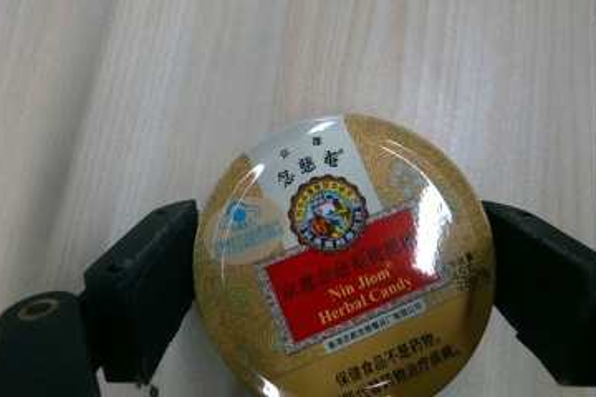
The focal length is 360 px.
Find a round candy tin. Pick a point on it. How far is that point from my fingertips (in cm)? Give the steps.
Where the fingertips would meet: at (337, 219), depth ≈ 11.2 cm
Round candy tin: at (345, 255), depth ≈ 7.1 cm
Forward = object depth - fingertip depth = 7.1 - 11.2 = -4.1 cm
Right of the fingertips ≈ -0.2 cm
Down from the fingertips ≈ 0.5 cm
Straight-line distance = √(forward² + right² + down²) = √((-4.1)² + (-0.2)² + 0.5²) = 4.1 cm
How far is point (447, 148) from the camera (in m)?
0.113
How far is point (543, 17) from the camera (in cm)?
12.2
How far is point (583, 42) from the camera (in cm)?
12.1
